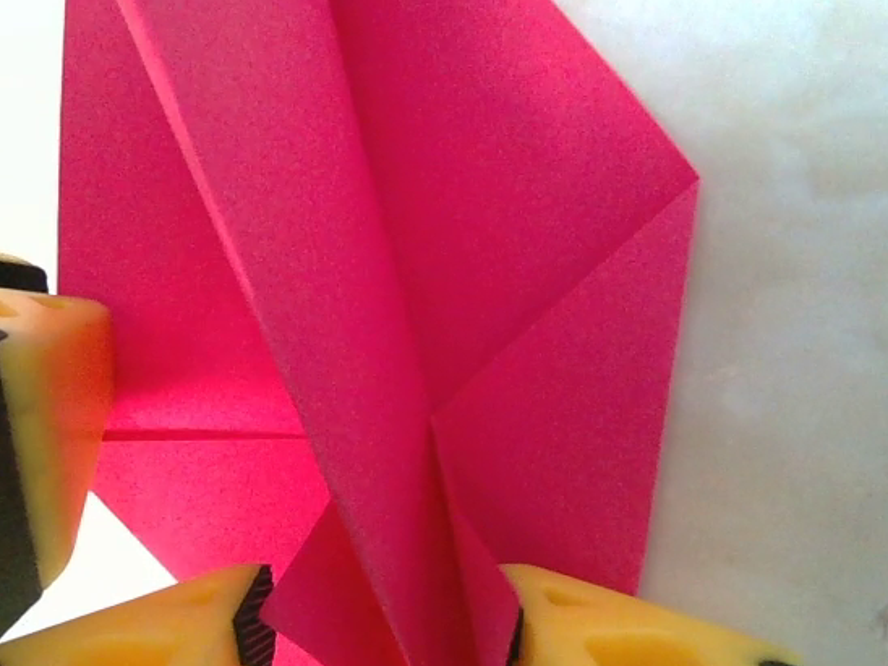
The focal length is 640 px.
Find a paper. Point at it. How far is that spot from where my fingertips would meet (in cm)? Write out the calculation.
Where the fingertips would meet: at (380, 594), depth ≈ 9.3 cm
Paper: at (378, 221), depth ≈ 9.6 cm
Forward = object depth - fingertip depth = 9.6 - 9.3 = 0.3 cm
Right of the fingertips ≈ 0.0 cm
Down from the fingertips ≈ -5.5 cm
Straight-line distance = √(forward² + right² + down²) = √(0.3² + 0.0² + (-5.5)²) = 5.5 cm
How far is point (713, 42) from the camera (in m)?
0.08
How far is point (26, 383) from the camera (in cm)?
6.5
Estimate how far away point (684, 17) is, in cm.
7.9
